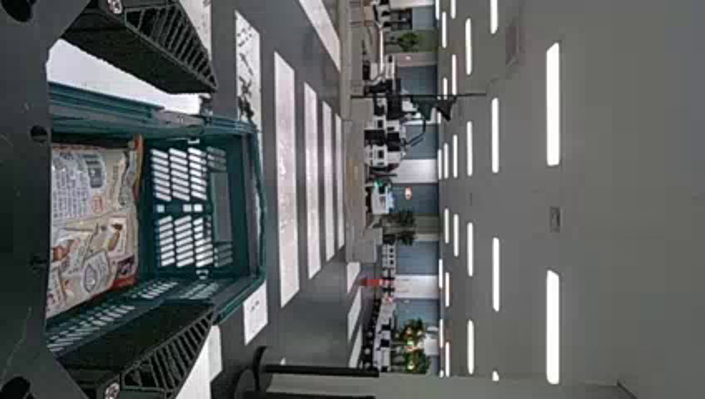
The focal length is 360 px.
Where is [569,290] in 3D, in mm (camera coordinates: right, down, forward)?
(2127, 908, 3514)

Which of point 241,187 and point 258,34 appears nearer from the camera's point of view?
point 241,187

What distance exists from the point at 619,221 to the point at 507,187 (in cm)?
291.3

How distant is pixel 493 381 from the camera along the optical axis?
278.8 cm

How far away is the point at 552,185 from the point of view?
3.90 m

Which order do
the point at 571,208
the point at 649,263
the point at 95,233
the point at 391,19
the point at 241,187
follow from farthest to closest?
the point at 391,19
the point at 571,208
the point at 649,263
the point at 241,187
the point at 95,233

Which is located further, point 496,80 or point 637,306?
point 496,80

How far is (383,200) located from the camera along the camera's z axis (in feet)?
30.73

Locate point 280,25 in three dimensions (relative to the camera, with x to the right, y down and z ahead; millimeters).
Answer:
(-657, -1561, 3250)

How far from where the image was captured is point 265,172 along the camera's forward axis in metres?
2.84

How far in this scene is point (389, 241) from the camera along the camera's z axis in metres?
14.05

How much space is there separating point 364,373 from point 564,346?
90.74 inches

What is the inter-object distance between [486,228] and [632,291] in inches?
176.66

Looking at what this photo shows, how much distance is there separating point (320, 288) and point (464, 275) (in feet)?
18.22

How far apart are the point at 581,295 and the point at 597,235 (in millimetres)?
658

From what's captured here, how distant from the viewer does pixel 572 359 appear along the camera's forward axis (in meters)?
3.44

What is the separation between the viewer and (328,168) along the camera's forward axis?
5.22m

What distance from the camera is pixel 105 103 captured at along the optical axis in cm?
21.9

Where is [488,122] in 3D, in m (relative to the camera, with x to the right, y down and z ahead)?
(2.513, -1.409, 6.689)

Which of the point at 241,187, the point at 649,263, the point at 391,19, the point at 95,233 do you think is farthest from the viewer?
the point at 391,19

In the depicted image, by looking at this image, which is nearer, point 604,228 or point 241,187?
point 241,187

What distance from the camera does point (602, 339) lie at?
9.614ft

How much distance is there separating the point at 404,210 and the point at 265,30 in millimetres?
11511
